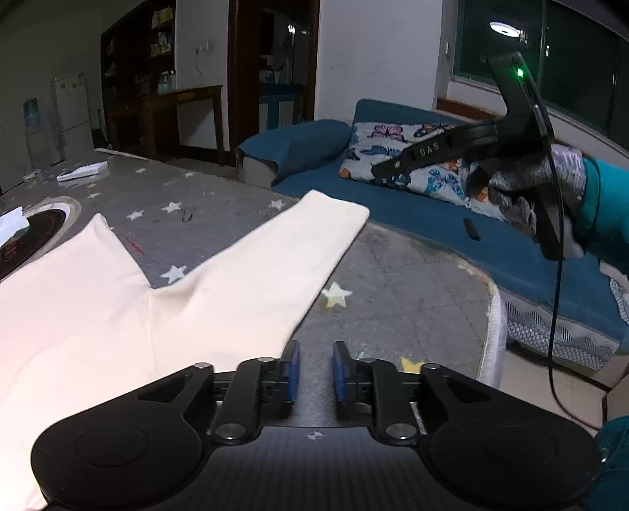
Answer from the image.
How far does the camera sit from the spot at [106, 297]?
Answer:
19.4 cm
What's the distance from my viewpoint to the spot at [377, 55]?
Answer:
131.7 cm
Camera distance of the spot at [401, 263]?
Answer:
25.9 cm
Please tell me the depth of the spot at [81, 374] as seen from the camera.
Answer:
13.6 cm
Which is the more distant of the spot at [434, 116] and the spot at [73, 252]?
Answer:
the spot at [434, 116]
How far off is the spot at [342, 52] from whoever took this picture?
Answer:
140.8 cm
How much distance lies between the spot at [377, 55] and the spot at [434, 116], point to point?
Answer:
53.0 cm
